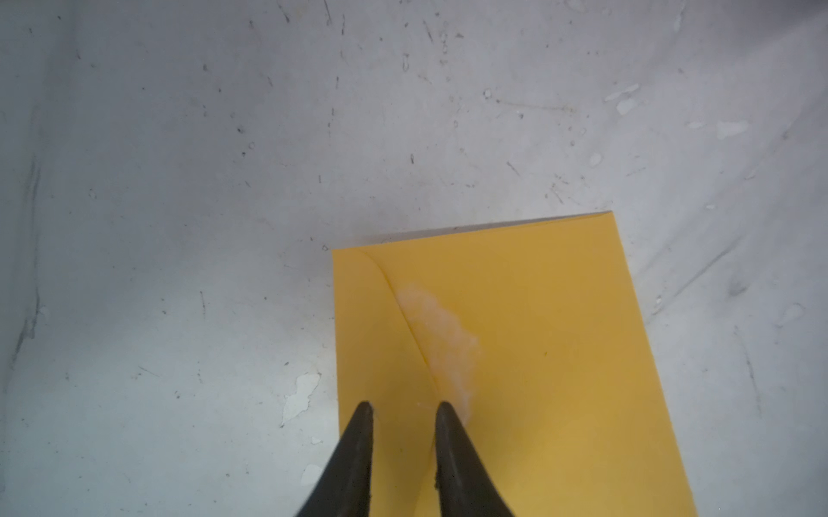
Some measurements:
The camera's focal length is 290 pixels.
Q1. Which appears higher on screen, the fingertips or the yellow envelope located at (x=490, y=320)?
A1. The yellow envelope located at (x=490, y=320)

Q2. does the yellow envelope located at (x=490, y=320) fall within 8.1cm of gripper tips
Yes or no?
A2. Yes

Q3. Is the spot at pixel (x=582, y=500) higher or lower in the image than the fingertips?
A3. Lower

